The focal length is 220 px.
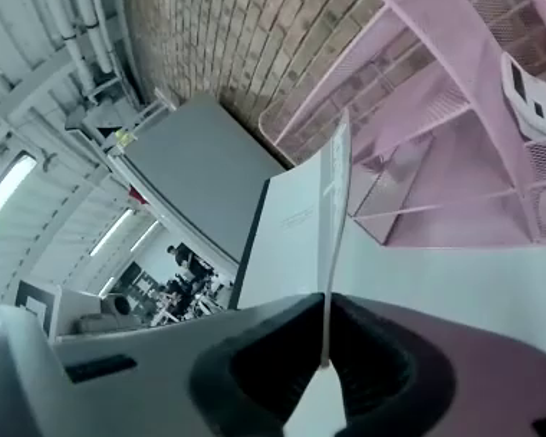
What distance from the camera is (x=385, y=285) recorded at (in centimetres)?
28.0

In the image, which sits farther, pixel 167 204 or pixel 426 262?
pixel 167 204

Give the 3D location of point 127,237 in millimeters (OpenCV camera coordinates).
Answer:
(-3269, 491, 4676)

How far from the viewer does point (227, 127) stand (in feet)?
3.249

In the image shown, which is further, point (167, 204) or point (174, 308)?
point (174, 308)

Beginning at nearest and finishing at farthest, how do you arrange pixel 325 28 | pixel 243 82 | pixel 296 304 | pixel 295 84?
1. pixel 296 304
2. pixel 325 28
3. pixel 295 84
4. pixel 243 82

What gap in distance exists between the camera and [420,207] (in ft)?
0.623

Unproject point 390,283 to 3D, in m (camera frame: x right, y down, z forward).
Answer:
(0.161, 0.098, 0.274)

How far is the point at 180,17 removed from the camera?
2.442ft

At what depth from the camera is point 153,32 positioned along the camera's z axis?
97.7cm

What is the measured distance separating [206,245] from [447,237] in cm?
86.2

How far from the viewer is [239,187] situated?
0.982 meters

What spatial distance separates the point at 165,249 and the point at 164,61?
465.8 cm

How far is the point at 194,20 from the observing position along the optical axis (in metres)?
0.708

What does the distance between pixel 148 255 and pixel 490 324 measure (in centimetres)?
579.7

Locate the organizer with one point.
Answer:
(473, 118)

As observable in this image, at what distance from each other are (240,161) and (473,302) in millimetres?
974

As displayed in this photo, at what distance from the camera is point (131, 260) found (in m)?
4.836
